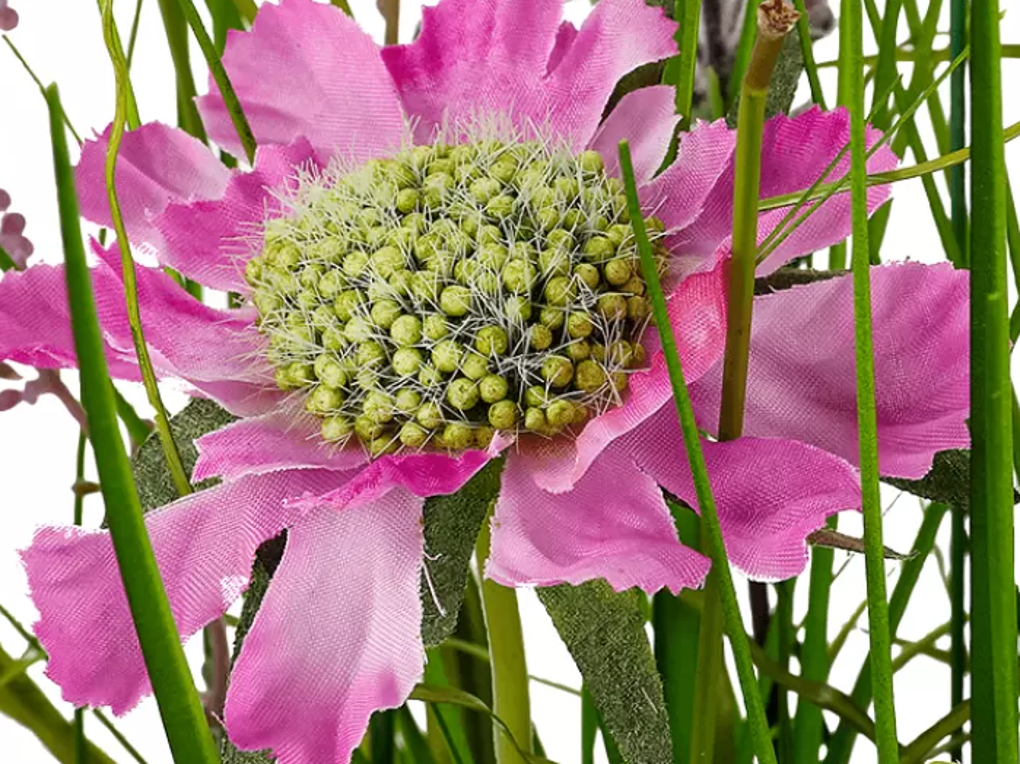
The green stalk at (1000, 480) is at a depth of 0.271 m.
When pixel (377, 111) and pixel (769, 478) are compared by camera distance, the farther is pixel (377, 111).
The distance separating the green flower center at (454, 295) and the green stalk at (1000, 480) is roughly 0.072 m.
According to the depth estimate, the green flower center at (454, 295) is 0.316 m from the camera.
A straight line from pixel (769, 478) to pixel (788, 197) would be 0.031 m long.
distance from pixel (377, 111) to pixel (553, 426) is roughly 0.060 m
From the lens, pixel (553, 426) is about 0.312 m away.
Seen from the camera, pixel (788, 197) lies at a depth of 0.315 m.
